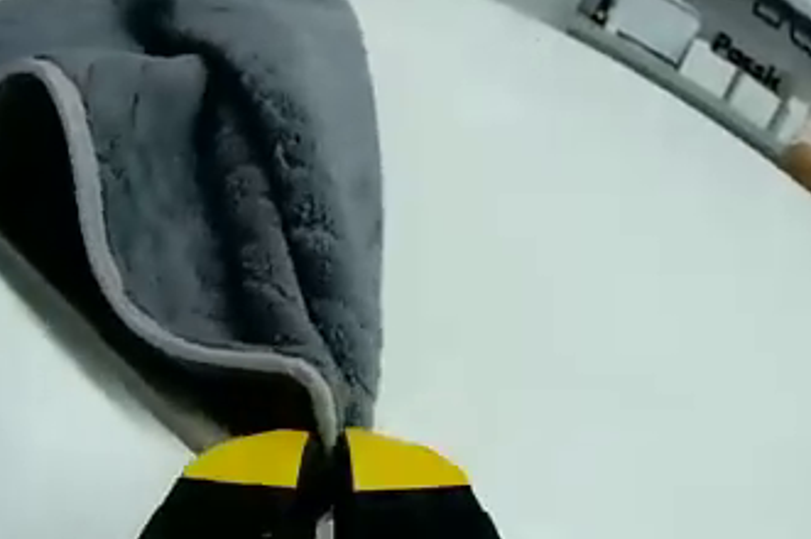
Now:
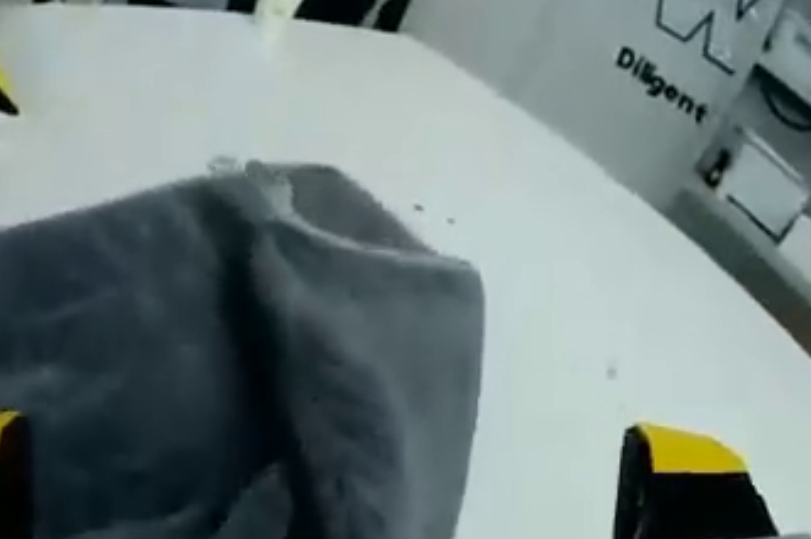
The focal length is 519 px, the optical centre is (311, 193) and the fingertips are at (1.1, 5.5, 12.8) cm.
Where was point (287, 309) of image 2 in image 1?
out of view
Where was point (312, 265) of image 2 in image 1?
out of view
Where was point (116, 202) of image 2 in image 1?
out of view
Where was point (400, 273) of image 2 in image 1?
out of view
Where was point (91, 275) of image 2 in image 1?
[1, 26]
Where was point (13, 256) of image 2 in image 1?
out of view
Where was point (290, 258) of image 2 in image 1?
out of view
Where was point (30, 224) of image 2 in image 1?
out of view
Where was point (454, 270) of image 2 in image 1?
out of view
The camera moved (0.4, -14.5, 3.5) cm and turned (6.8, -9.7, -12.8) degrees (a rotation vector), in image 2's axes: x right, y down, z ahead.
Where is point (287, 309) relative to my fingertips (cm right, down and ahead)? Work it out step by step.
In image 1: out of view, so can't triangulate
Depth by eye ≈ 24.7 cm
Right of the camera = (x - centre x) * depth / focal length = (287 - 311) * 24.7 / 519 = -1.1 cm
Down from the camera = (y - centre y) * depth / focal length = (309 - 193) * 24.7 / 519 = 5.5 cm
Offset = (right, down, depth) - fingertips = (-1.1, 5.5, 24.7) - (1.1, 5.5, 12.8) = (-2.2, 0.0, 11.9) cm
Is that point where the fingertips would close? no
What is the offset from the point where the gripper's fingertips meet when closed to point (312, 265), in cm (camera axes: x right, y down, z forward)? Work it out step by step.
In image 1: out of view, so can't triangulate
Depth by eye ≈ 28.2 cm
Right of the camera = (x - centre x) * depth / focal length = (312 - 311) * 28.2 / 519 = 0.1 cm
Down from the camera = (y - centre y) * depth / focal length = (265 - 193) * 28.2 / 519 = 3.9 cm
Offset = (right, down, depth) - fingertips = (0.1, 3.9, 28.2) - (1.1, 5.5, 12.8) = (-1.0, -1.6, 15.4) cm
Is that point where the fingertips would close? no
